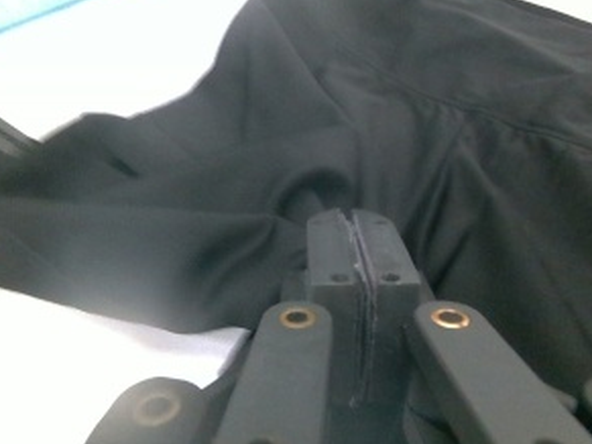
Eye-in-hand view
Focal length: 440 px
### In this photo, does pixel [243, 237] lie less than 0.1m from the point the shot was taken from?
no

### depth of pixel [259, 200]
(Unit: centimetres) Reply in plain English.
From the viewpoint of this photo, pixel [259, 200] is 17.0cm away.

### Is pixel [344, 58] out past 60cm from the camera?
no

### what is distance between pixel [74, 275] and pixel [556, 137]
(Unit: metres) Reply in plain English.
The distance separating pixel [74, 275] and pixel [556, 137] is roughly 0.199m.

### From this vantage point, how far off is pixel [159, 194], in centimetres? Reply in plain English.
The camera sees pixel [159, 194] at a depth of 17.7cm.

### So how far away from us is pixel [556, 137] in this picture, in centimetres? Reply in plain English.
Along the camera's viewing axis, pixel [556, 137] is 18.6cm out.

